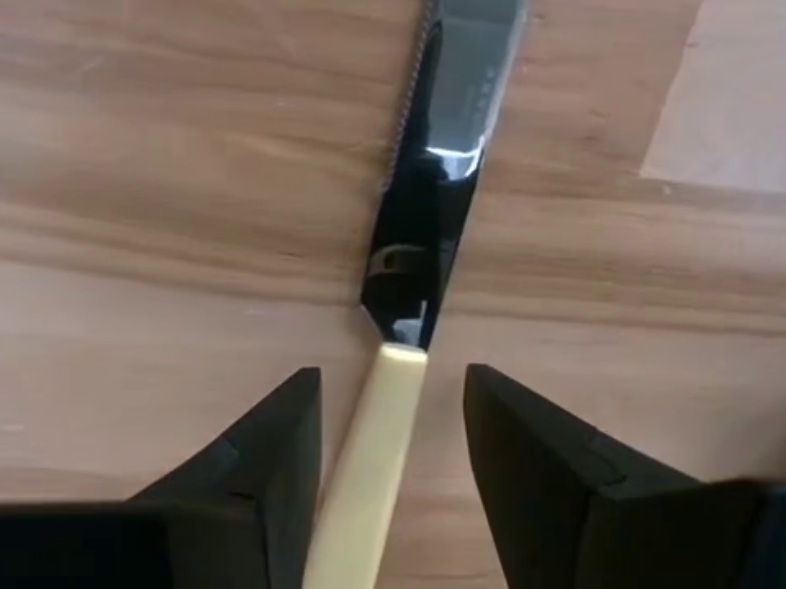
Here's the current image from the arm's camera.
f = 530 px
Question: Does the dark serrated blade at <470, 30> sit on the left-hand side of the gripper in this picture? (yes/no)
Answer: no

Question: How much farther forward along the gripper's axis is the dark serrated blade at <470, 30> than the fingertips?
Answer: roughly 0.006 metres

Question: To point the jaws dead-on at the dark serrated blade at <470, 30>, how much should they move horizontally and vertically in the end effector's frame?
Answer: 0.012 metres right / 0.067 metres up

